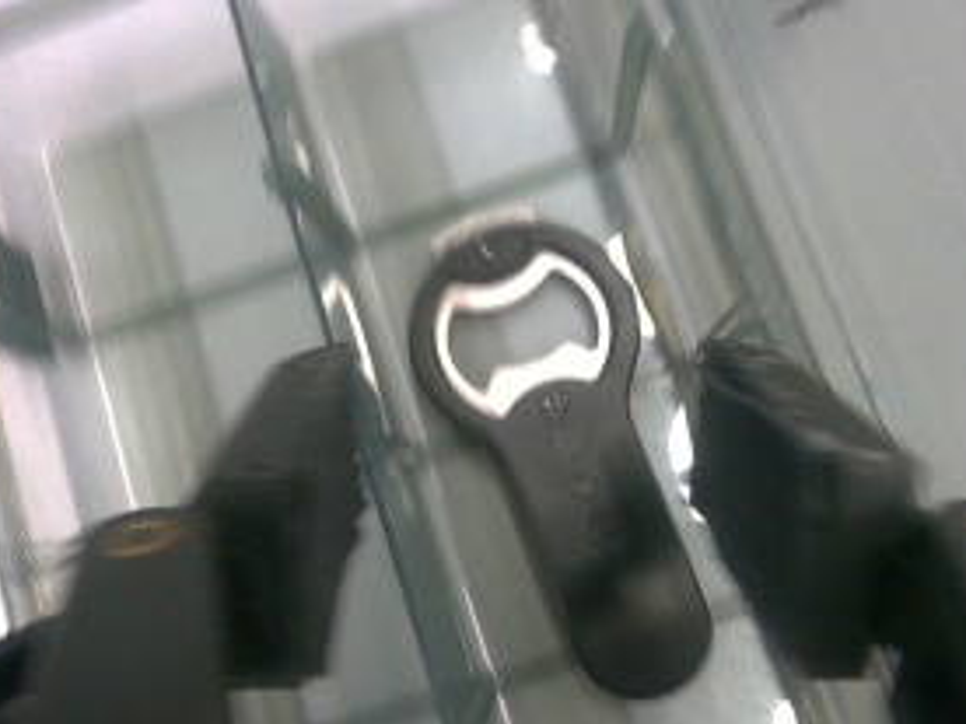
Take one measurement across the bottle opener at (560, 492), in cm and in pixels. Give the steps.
Actual size ~ 9.5 cm
Edges: (498, 224), (606, 690)
Apparent size = sqrt((606 - 498)**2 + (690 - 224)**2) = 478 px
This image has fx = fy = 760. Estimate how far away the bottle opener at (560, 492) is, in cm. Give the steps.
Depth = focal length * actual size / apparent size = 760 * 9.5 / 478 = 15.1 cm
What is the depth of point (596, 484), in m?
0.145
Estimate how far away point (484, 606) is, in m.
0.156
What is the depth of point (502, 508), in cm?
15.6
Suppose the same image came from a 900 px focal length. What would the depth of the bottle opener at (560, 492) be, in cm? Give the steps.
Depth = focal length * actual size / apparent size = 900 * 9.5 / 478 = 17.9 cm
